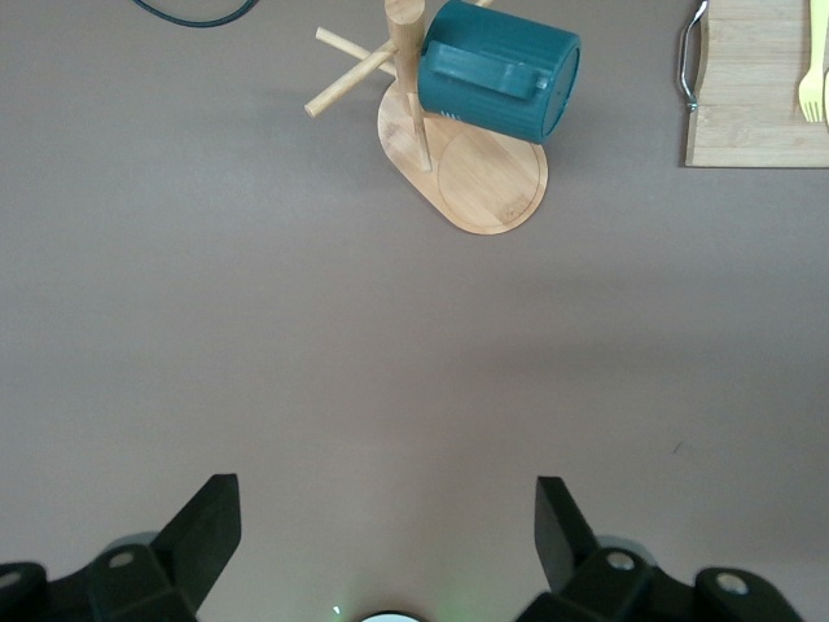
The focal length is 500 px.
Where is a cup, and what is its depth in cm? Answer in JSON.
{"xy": [499, 73], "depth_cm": 33.4}
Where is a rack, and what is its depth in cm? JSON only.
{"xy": [486, 183], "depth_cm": 58.6}
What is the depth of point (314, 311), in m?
0.625
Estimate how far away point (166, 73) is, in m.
0.573
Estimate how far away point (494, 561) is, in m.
0.691
